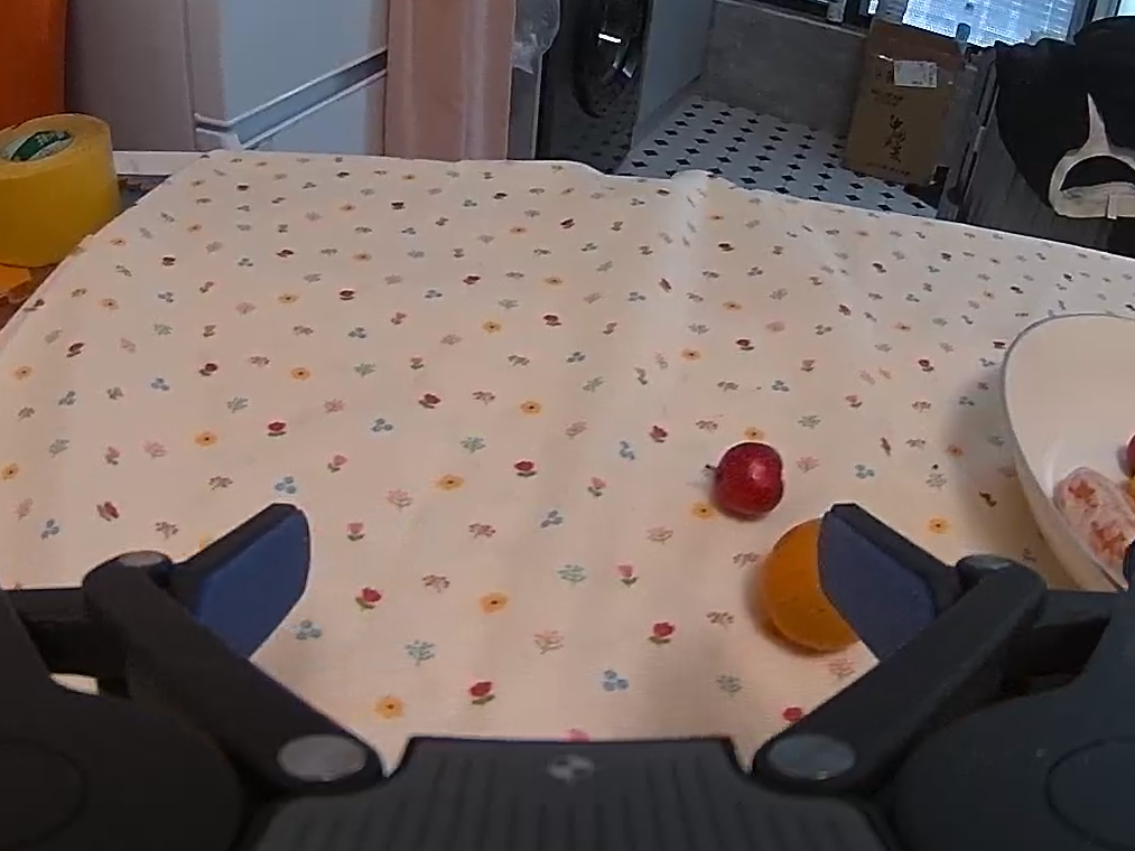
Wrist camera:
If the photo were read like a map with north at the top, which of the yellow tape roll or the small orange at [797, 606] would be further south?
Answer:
the small orange
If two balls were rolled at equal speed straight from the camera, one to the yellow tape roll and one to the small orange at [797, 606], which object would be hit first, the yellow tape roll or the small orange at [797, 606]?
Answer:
the small orange
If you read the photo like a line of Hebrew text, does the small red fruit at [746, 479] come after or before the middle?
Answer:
before
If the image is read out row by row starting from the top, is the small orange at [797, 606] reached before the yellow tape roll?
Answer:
no
